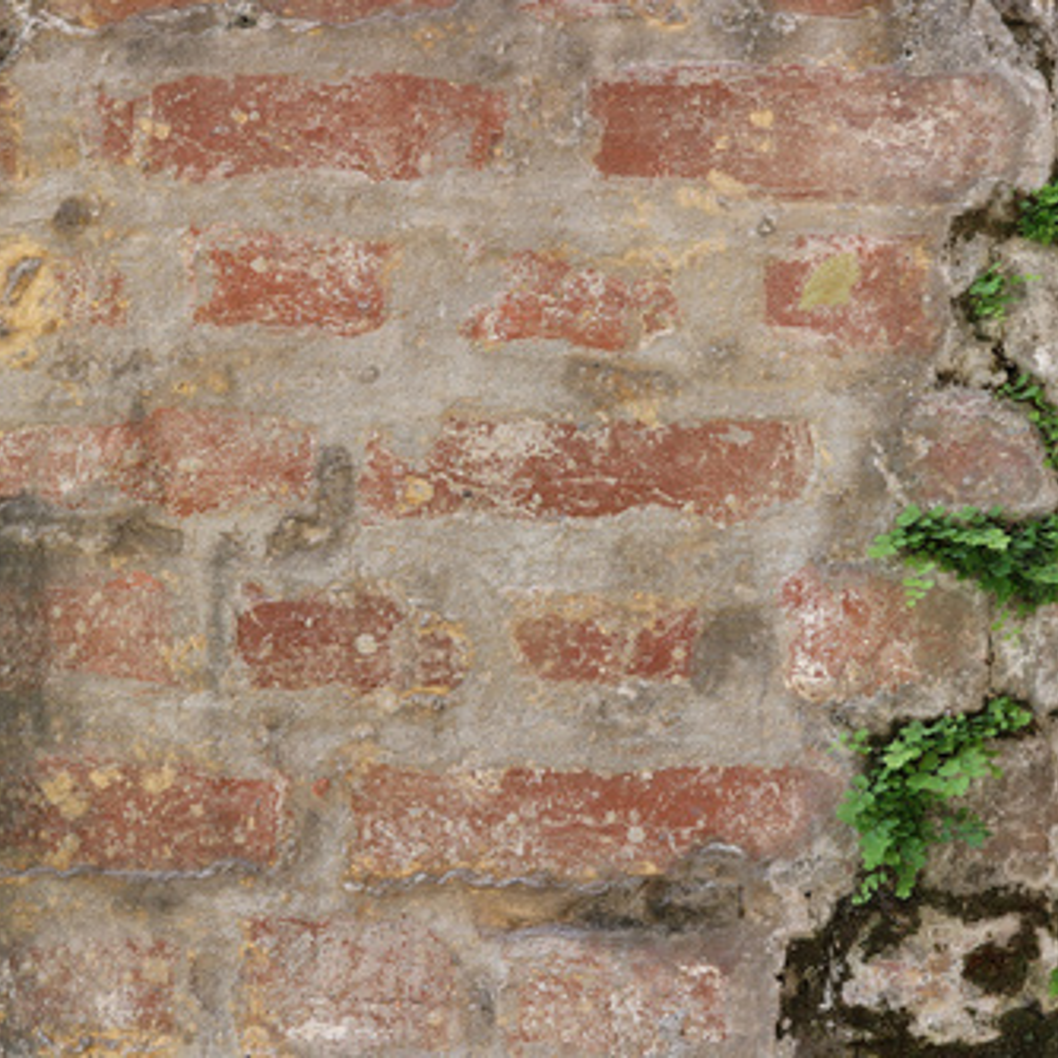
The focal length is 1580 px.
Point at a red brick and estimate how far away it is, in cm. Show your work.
Pixel: (571, 818)
Edges: (356, 831), (825, 806)
Size in the image = √((825 - 356)² + (831 - 806)²) = 470 px
Real size ≈ 22.6 cm
Distance = focal length × real size / size in the image = 1580 × 22.6 / 470 = 76.0 cm
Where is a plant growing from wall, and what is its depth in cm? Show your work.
Pixel: (920, 790)
Edges: (853, 901), (996, 698)
Size in the image = √((996 - 853)² + (901 - 698)²) = 248 px
Real size ≈ 11.8 cm
Distance = focal length × real size / size in the image = 1580 × 11.8 / 248 = 75.2 cm
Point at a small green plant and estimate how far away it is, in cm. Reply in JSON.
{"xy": [986, 552], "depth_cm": 75.2}
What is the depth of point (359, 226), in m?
0.760
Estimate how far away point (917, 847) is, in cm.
75.6
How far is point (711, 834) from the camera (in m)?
0.763
